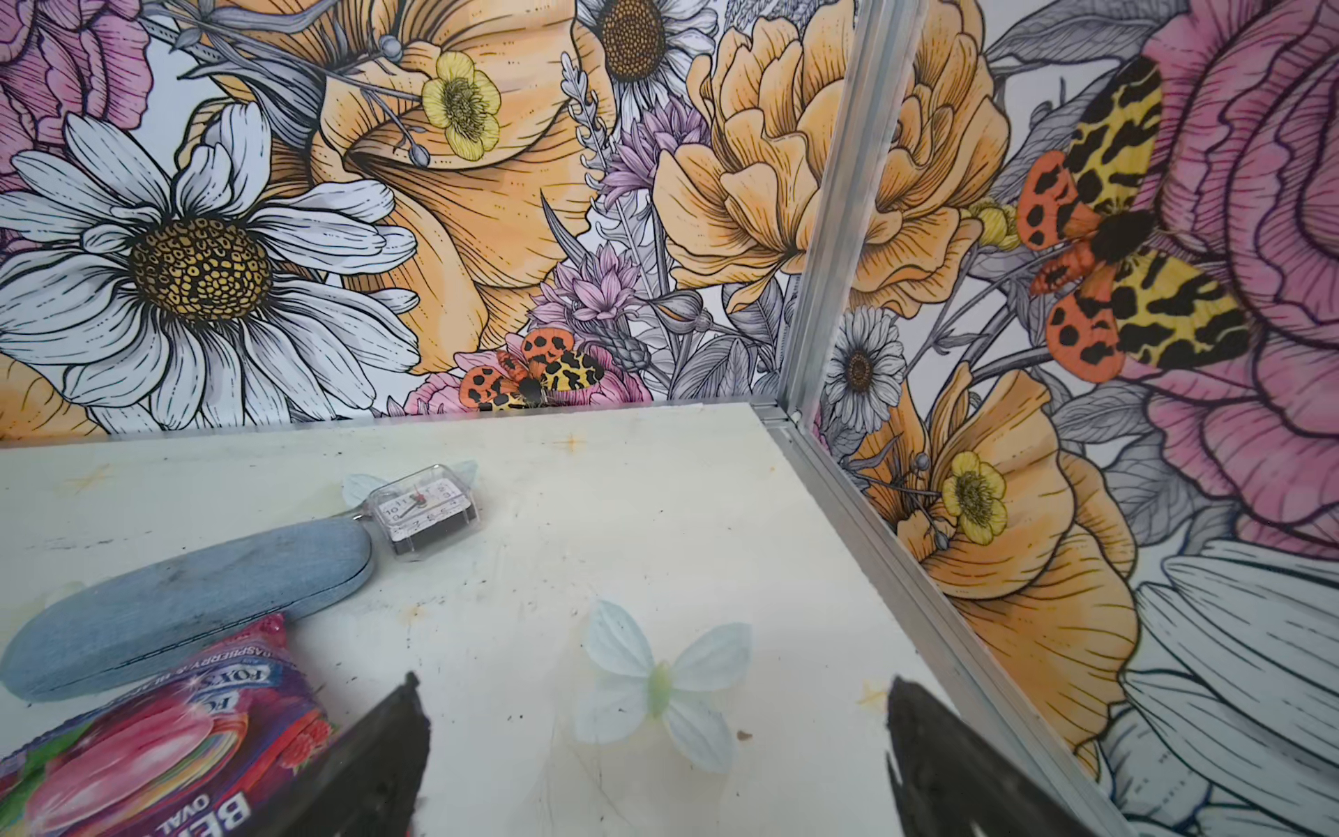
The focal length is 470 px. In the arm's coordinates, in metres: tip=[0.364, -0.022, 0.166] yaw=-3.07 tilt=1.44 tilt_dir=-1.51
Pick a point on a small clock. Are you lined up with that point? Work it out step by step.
Small clock: pixel (424, 511)
Spot straight below the gripper: below the picture
Offset right in the picture ≈ -0.152 m
Offset up in the picture ≈ 0.197 m
Picture right, in the arm's axes = (cos(yaw), sin(yaw)) = (cos(-3.07), sin(-3.07)) = (-0.997, -0.072)
Picture up, in the arm's axes = (-sin(yaw), cos(yaw)) = (0.072, -0.997)
Move = offset right * picture right + offset up * picture up = -0.152 * (-0.997, -0.072) + 0.197 * (0.072, -0.997) = (0.166, -0.185) m
Goal = tip + move = (0.364, -0.022) + (0.166, -0.185) = (0.530, -0.207) m
Distance to move = sqrt(0.166^2 + (-0.185)^2) = 0.249 m
Lined up (within 0.02 m)? 0.249 >= 0.02, so no
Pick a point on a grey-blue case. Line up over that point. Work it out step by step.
Grey-blue case: pixel (181, 600)
Spot straight below the gripper: below the picture
Offset right in the picture ≈ -0.248 m
Offset up in the picture ≈ 0.117 m
Picture right, in the arm's axes = (cos(yaw), sin(yaw)) = (cos(-3.07), sin(-3.07)) = (-0.997, -0.072)
Picture up, in the arm's axes = (-sin(yaw), cos(yaw)) = (0.072, -0.997)
Move = offset right * picture right + offset up * picture up = -0.248 * (-0.997, -0.072) + 0.117 * (0.072, -0.997) = (0.256, -0.099) m
Goal = tip + move = (0.364, -0.022) + (0.256, -0.099) = (0.620, -0.121) m
Distance to move = sqrt(0.256^2 + (-0.099)^2) = 0.274 m
Lined up to begin with (within 0.02 m)? 0.274 >= 0.02, so no
